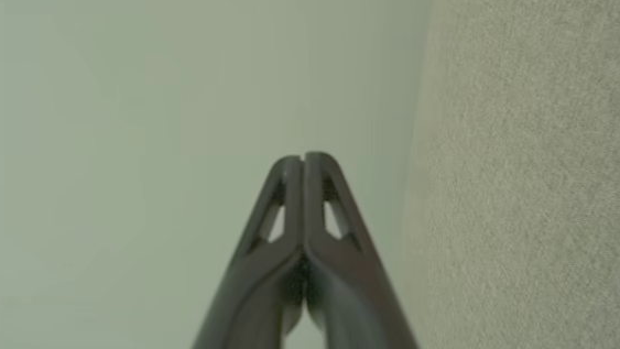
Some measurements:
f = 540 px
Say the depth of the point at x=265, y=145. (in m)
Approximately 0.840 meters
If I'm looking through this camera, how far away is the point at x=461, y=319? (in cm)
Approximately 36.1 centimeters
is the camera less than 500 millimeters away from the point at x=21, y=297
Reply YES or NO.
NO
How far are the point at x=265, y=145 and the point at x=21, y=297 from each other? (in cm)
Approximately 54.2 centimeters
